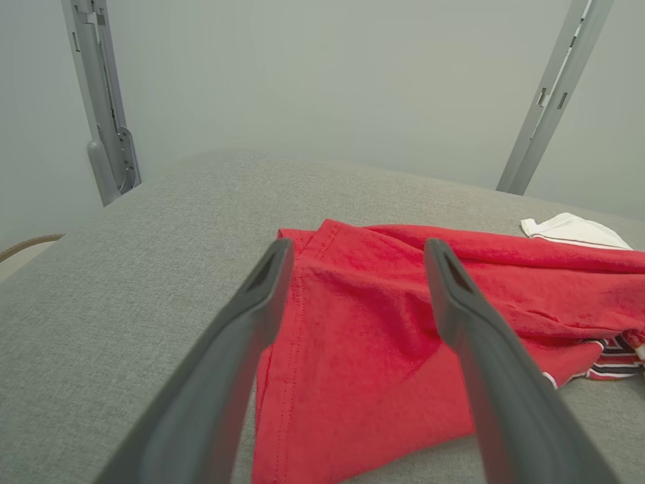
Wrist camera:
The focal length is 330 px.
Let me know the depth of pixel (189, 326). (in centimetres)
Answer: 23.7 centimetres
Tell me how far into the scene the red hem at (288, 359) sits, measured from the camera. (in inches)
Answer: 8.6 inches
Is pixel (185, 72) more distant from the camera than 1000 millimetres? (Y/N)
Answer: N
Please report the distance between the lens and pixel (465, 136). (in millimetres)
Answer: 737 millimetres
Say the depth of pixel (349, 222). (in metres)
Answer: 0.352 metres
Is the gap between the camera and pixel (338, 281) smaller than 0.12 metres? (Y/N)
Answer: N
